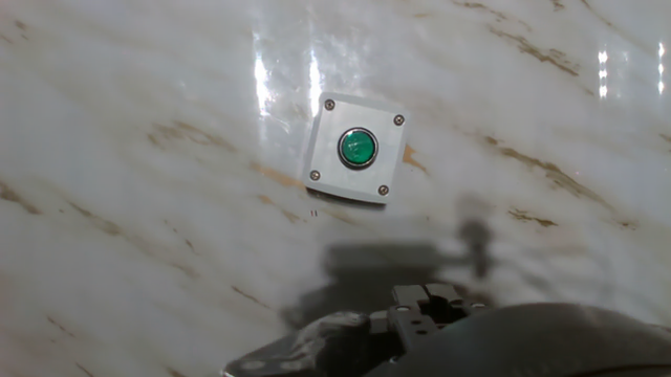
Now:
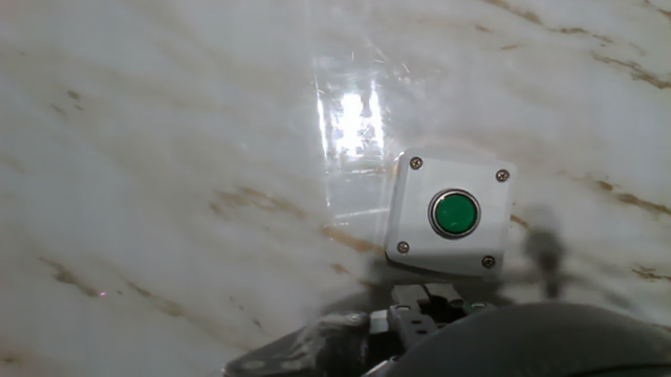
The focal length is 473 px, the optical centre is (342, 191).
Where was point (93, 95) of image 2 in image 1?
[41, 27]
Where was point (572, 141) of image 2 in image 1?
[467, 101]
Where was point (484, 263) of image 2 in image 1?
[380, 191]
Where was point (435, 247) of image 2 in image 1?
[341, 176]
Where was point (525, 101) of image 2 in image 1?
[431, 63]
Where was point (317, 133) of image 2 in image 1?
[251, 78]
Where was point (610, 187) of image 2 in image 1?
[495, 142]
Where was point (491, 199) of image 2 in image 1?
[388, 139]
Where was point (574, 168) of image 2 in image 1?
[467, 123]
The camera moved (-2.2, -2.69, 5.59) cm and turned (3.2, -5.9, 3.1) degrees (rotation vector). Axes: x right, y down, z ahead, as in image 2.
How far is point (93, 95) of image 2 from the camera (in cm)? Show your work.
In image 1: (41, 27)
Lens distortion: small
With the camera's turn undone = (41, 27) rotated by (-3.2, 5.9, -3.1) degrees = (103, 78)
Shift in y = 78 - 95 = -17 px
Pixels from centre = 78 - 191 = -113 px
Depth = (focal length * move down - pixels from centre * move ahead) / shift = (473 * (-2.69) - (-113) * 5.59) / (-17) = (-1272.37 - (-631.67)) / (-17) = -640.7 / (-17) = 37.7 cm
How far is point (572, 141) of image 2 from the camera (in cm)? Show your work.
In image 1: (467, 101)
Lens distortion: small
With the camera's turn undone = (467, 101) rotated by (-3.2, 5.9, -3.1) degrees = (515, 118)
Shift in x = 515 - 572 = -57 px
Pixels from centre = 515 - 342 = 173 px
Depth = (focal length * move right - pixels from centre * move ahead) / shift = (473 * (-2.2) - 173 * 5.59) / (-57) = (-1040.6 - 967.07) / (-57) = -2007.67 / (-57) = 35.2 cm
